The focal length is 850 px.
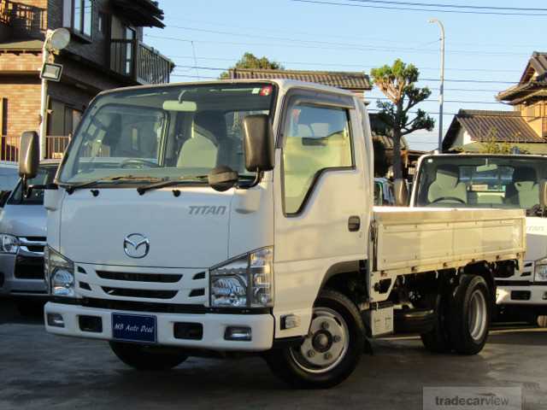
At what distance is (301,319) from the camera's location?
6145mm

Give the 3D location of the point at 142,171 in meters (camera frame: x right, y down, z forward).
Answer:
(-0.98, -0.25, 6.34)

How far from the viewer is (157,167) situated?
6.38 m

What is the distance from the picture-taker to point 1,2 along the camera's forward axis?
75.3ft

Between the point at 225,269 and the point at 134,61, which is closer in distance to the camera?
the point at 225,269

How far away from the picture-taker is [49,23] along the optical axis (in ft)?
76.7

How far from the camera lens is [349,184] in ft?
22.0

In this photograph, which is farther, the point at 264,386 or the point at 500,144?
the point at 500,144

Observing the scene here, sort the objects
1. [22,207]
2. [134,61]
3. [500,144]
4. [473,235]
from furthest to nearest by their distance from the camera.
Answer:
[500,144], [134,61], [22,207], [473,235]

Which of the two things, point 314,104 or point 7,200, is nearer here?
point 314,104

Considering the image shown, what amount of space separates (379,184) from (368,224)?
33.6 ft

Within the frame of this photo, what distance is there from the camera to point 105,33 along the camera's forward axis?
91.7 ft

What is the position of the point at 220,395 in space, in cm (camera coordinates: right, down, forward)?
(-41, 148, 655)

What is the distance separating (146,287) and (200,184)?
0.83m

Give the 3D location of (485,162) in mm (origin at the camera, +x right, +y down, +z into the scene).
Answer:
(2718, -541, 10828)

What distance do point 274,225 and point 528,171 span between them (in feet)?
18.9

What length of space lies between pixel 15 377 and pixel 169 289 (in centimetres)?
199

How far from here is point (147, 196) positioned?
612 centimetres

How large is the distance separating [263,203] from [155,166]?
102cm

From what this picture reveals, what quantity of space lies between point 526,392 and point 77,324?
3.57 metres

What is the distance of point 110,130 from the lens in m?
6.75

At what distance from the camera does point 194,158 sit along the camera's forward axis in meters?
6.36

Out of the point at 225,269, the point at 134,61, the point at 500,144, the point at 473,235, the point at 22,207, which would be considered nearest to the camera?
the point at 225,269
